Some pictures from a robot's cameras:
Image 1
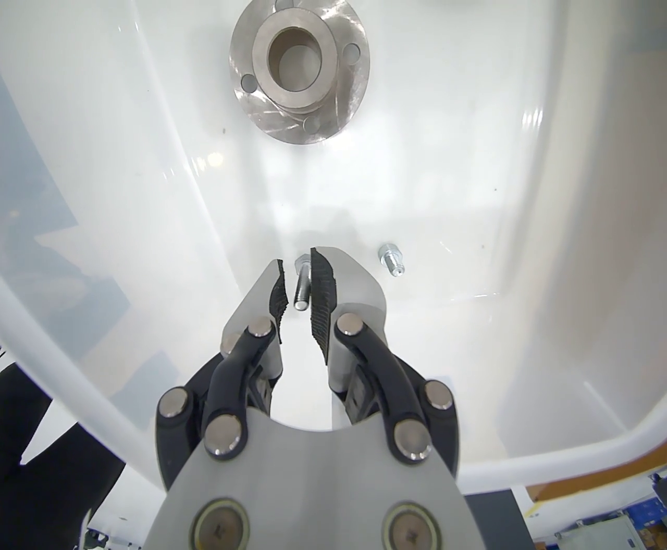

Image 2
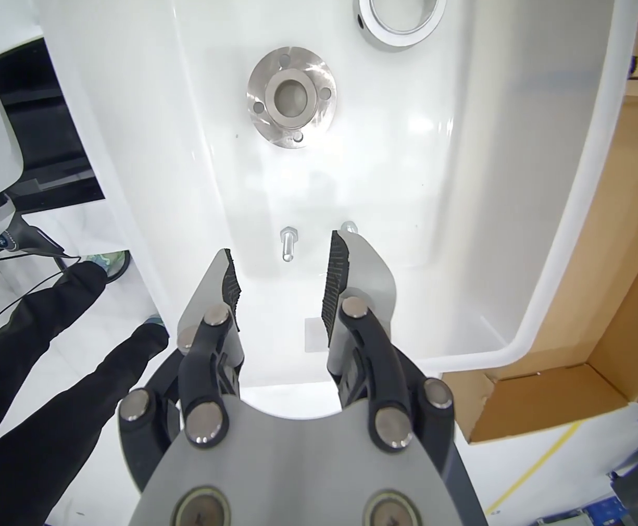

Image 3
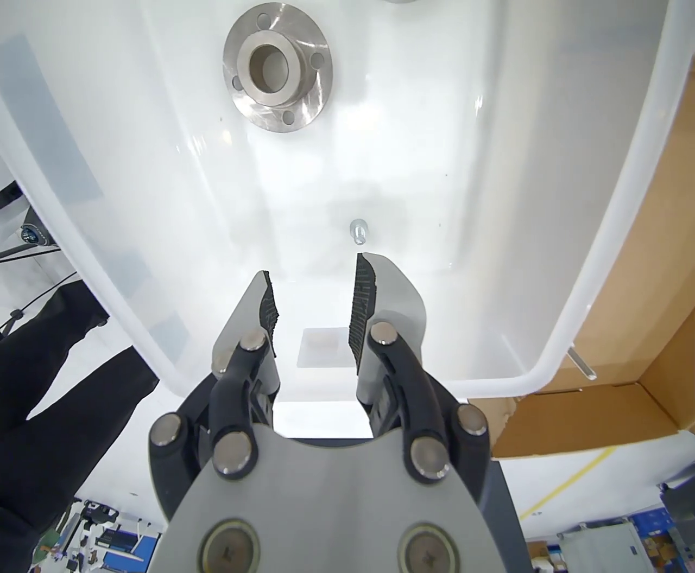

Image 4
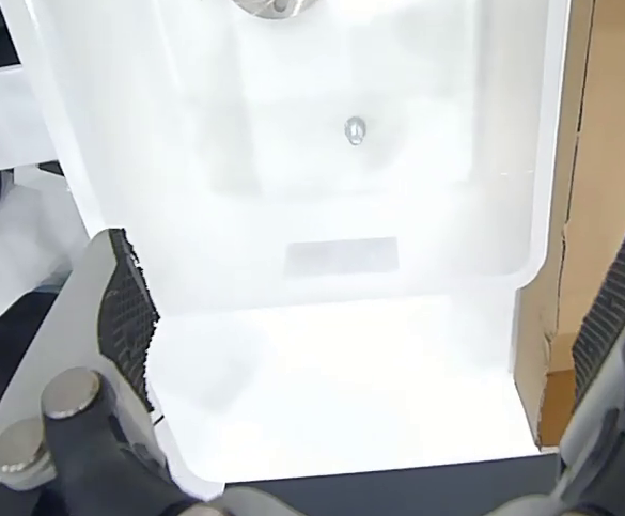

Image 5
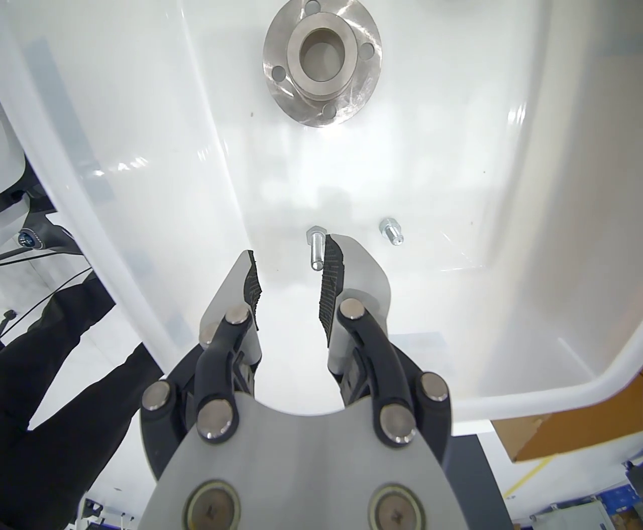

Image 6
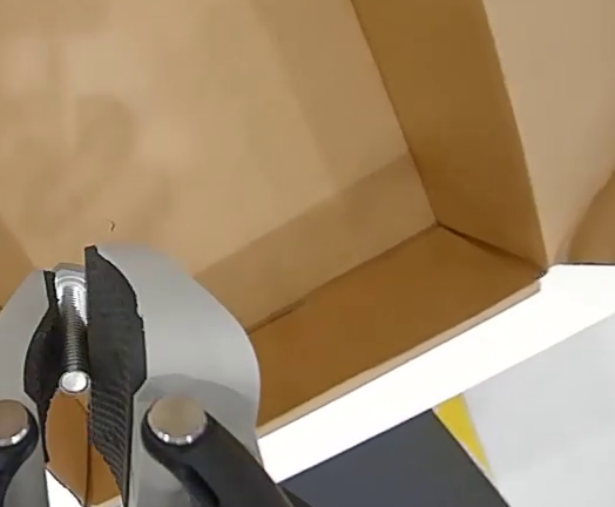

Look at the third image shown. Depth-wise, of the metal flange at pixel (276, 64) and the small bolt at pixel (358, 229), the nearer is the metal flange.
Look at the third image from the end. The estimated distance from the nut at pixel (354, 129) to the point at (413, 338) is 0.177 meters.
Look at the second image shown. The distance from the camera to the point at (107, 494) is 1.993 meters.
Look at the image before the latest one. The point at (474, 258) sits 0.174 meters from the camera.
